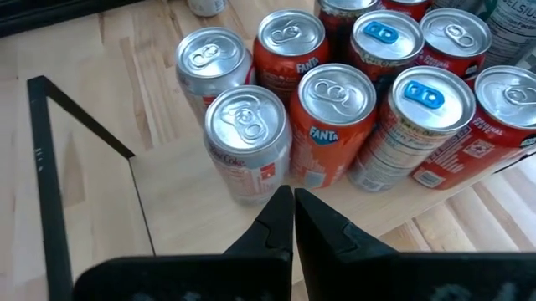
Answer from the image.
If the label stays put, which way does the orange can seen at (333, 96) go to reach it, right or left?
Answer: right
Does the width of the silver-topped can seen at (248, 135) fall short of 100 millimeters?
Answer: Yes.
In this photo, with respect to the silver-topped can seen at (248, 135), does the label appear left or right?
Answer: right
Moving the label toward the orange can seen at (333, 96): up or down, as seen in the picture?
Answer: up
